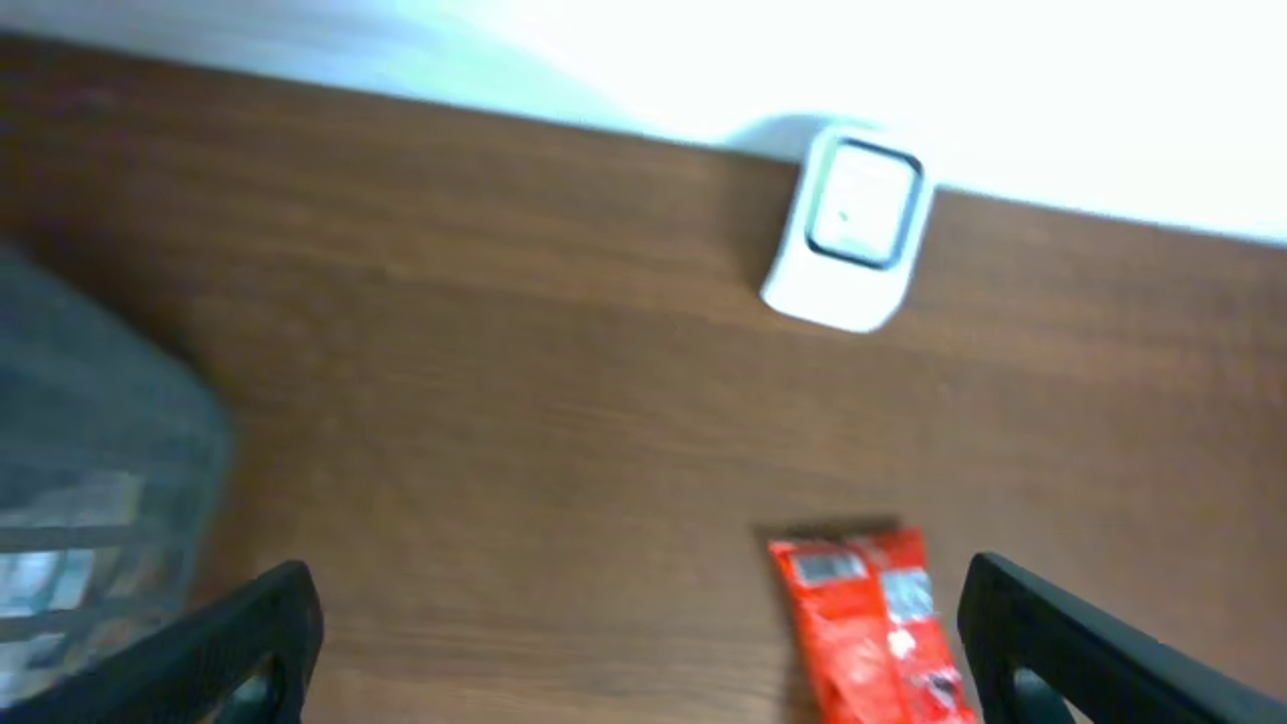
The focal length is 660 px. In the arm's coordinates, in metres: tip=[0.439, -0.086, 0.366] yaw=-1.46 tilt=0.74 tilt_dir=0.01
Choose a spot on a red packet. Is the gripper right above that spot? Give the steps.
Red packet: at (873, 642)
Going straight down, the gripper lands at: (589, 558)
Gap right in the picture ≈ 0.184 m
Gap up in the picture ≈ -0.051 m
Picture right, in the arm's axes = (cos(yaw), sin(yaw)) = (cos(-1.46), sin(-1.46)) = (0.111, -0.994)
Picture up, in the arm's axes = (-sin(yaw), cos(yaw)) = (0.994, 0.111)
Move = gap right × picture right + gap up × picture up = 0.184 × (0.111, -0.994) + (-0.051) × (0.994, 0.111) = (-0.030, -0.189) m
Goal = tip + move = (0.439, -0.086) + (-0.030, -0.189) = (0.409, -0.275) m
Length of the move = √((-0.030)² + (-0.189)²) = 0.191 m
Lined up (within 0.02 m)? 0.191 ≥ 0.02, so no
